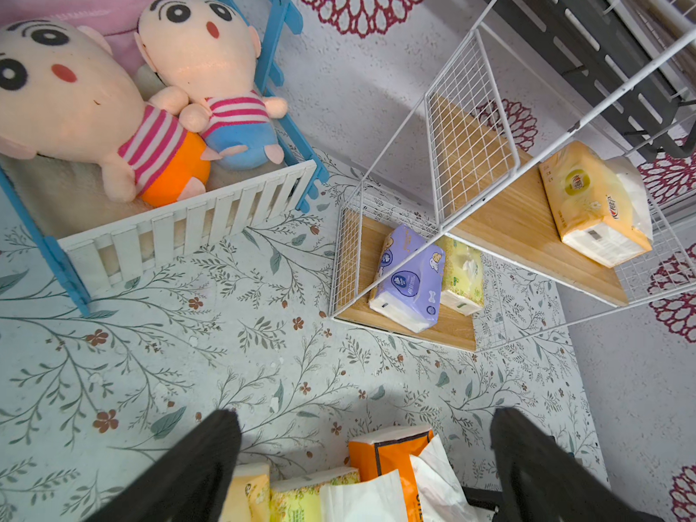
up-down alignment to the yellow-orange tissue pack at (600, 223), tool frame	Down by 0.9 in
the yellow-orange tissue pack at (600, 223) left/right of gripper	Right
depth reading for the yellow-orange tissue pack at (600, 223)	12.3 in
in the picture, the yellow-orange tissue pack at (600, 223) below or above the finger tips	Above
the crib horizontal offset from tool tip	Left by 9.6 in
